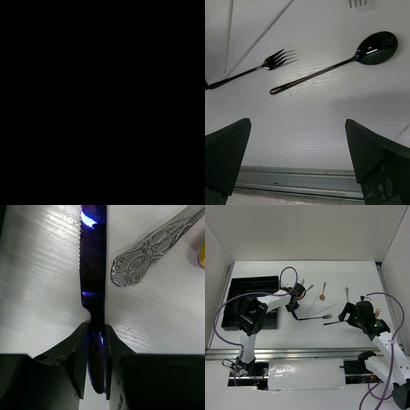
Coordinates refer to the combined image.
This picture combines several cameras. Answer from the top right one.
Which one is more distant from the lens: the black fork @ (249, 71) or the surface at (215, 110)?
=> the surface at (215, 110)
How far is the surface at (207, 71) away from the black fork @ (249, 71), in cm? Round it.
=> 11 centimeters
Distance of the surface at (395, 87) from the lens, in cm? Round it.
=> 23 centimeters
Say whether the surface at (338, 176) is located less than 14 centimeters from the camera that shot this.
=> no
